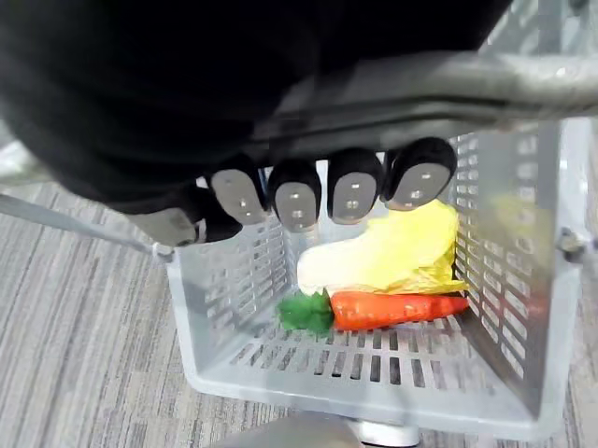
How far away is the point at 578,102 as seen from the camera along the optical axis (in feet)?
0.205

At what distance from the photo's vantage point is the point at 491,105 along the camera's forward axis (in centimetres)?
6.3

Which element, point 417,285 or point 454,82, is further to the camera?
point 417,285

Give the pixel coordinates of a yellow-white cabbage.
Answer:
(392,252)

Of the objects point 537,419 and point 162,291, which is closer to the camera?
point 537,419

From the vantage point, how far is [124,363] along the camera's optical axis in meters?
0.600

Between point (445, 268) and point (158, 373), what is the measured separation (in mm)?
572

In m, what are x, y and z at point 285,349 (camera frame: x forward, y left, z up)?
(0.295, 0.007, -0.121)

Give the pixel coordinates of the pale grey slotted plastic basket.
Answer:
[375,378]

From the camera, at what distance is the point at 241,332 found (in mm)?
292

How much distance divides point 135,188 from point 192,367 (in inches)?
8.49

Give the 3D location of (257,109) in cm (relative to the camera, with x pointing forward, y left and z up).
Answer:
(6.2, 0.7, 2.7)

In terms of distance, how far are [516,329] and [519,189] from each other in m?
0.106

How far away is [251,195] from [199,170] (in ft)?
0.070

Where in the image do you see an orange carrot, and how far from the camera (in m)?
[398,308], 0.315 m

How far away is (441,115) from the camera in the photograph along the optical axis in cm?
6.8

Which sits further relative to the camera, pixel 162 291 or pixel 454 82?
pixel 162 291

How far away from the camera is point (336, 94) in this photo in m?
0.065

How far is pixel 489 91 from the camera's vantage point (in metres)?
0.061

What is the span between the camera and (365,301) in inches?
12.78
